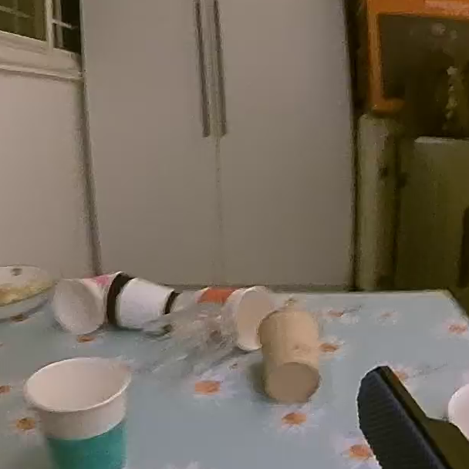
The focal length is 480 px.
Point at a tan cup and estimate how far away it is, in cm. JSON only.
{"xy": [288, 332], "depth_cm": 45.1}
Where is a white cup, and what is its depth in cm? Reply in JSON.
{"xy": [78, 408], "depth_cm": 32.5}
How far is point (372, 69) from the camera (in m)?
1.26
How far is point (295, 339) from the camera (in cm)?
44.0
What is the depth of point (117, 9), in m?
1.67
